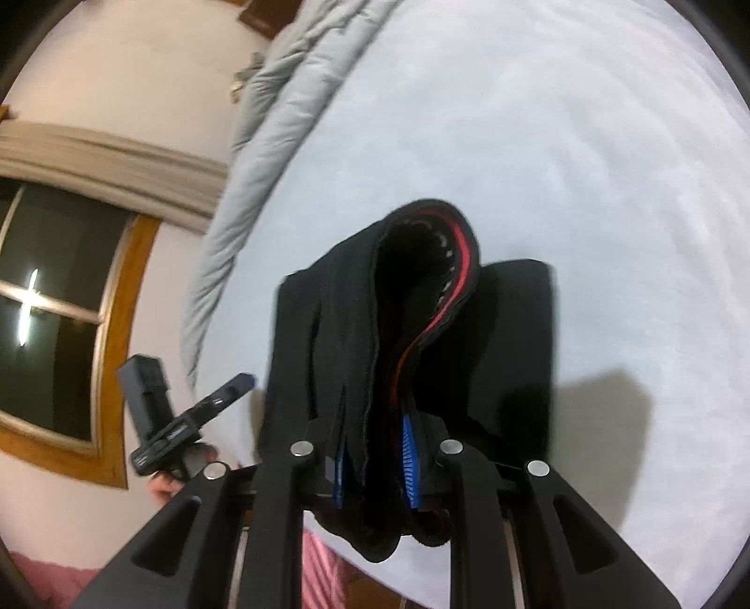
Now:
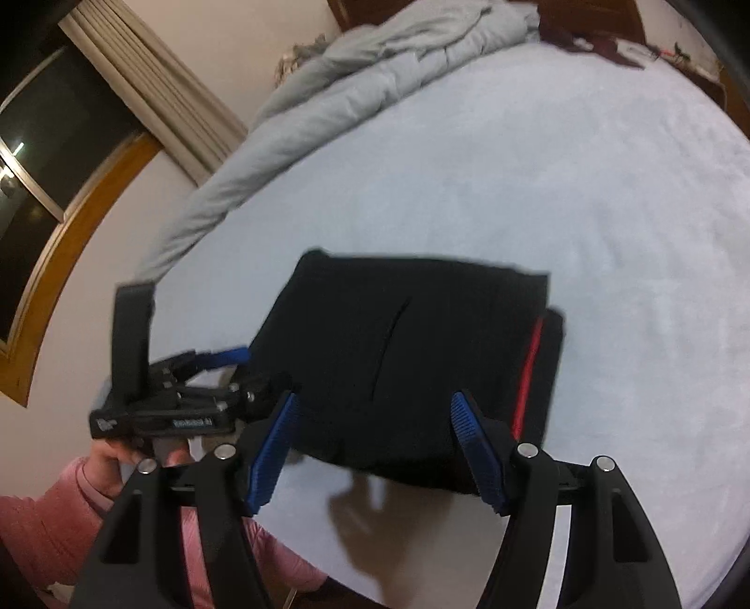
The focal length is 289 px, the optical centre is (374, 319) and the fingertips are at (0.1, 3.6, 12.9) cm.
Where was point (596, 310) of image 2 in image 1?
[600, 238]
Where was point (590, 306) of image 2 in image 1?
[592, 235]
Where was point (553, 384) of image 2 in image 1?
[552, 367]
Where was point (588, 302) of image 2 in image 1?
[590, 230]
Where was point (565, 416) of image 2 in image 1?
[579, 403]
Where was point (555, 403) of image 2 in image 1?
[559, 388]
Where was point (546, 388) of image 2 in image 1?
[541, 371]
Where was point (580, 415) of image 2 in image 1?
[602, 400]
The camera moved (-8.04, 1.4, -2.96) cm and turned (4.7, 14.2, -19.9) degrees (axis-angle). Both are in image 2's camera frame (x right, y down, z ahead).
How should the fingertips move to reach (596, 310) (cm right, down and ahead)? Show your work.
In image 1: (600, 238)
Lens distortion: too large to triangulate
Depth by eye ≈ 19.5 cm
Right of the camera ≈ 19.1 cm
Down from the camera ≈ -0.8 cm
From the fingertips = (right, down, depth) - fingertips = (19.1, -0.8, 19.5) - (0.1, 3.6, 12.9) = (19.0, -4.4, 6.6) cm
If I closed now, would that point be between the fingertips? no
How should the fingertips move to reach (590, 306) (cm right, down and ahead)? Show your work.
In image 1: (592, 235)
Lens distortion: too large to triangulate
Depth by eye ≈ 19.9 cm
Right of the camera ≈ 18.8 cm
Down from the camera ≈ -1.1 cm
From the fingertips = (right, down, depth) - fingertips = (18.8, -1.1, 19.9) - (0.1, 3.6, 12.9) = (18.7, -4.7, 7.0) cm
If I closed now, would that point be between the fingertips? no
